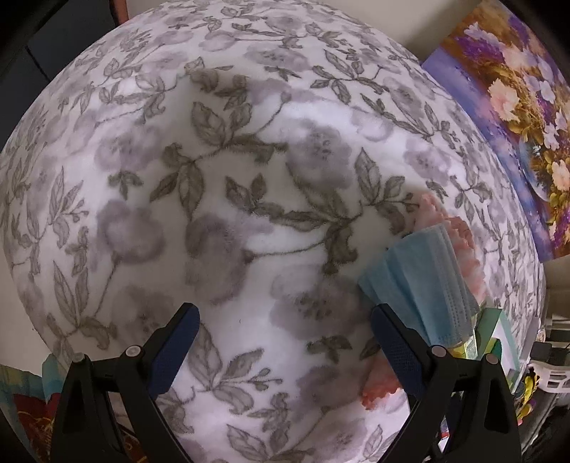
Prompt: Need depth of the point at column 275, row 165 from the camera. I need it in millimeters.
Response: 160mm or so.

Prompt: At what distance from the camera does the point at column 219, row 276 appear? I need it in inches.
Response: 5.7in.

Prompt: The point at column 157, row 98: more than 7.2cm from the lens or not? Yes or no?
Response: yes

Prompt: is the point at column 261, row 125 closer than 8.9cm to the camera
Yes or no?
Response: no

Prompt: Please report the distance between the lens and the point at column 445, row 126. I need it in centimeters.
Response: 21.6cm, roughly.

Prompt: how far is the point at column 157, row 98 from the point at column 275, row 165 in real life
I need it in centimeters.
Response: I'd say 14.0cm.

